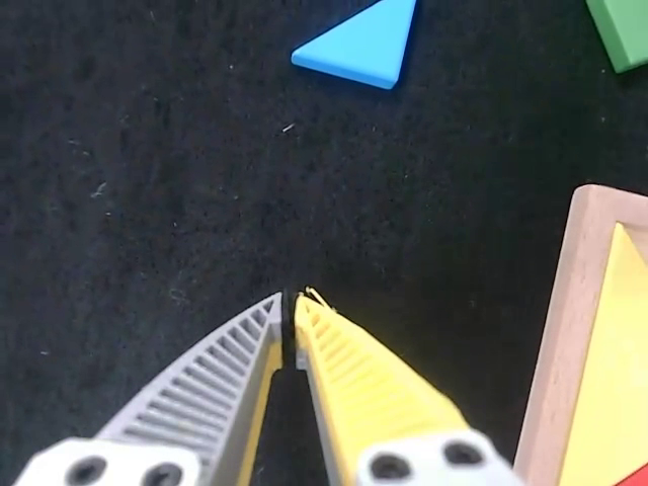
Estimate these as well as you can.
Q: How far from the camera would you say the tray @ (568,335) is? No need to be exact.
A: 14 cm
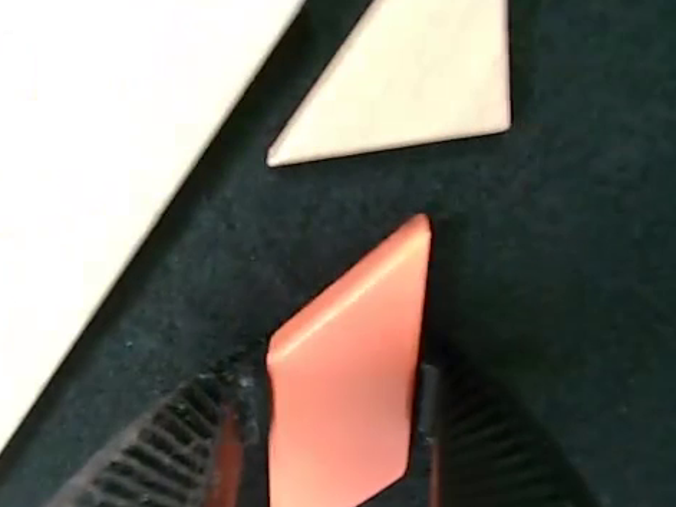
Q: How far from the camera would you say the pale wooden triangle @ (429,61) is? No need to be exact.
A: 9 cm
